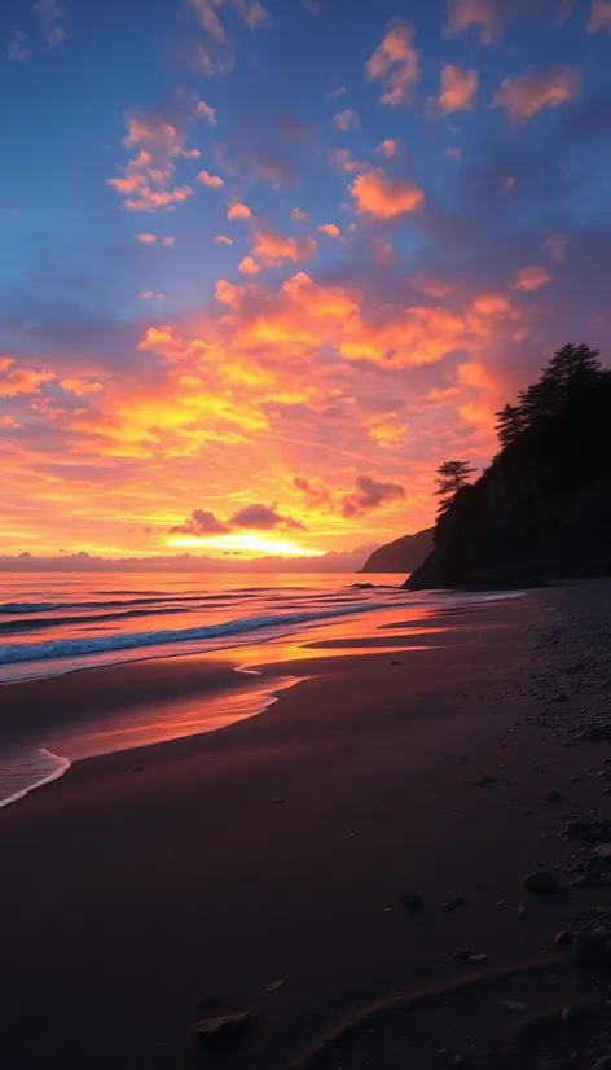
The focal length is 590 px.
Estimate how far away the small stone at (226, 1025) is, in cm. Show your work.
Opposite edges: (195, 1032), (251, 1021)
Real size ~ 21.0 cm
Size in pixels = sqrt((251 - 195)**2 + (1032 - 1021)**2) = 57 px
Distance from the camera = focal length * real size / size in pixels = 590 * 21.0 / 57 = 217.4 cm
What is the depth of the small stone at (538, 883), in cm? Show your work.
Opposite edges: (522, 883), (558, 883)
Real size ~ 17.7 cm
Size in pixels = 558 - 522 = 36 px
Distance from the camera = focal length * real size / size in pixels = 590 * 17.7 / 36 = 290.1 cm
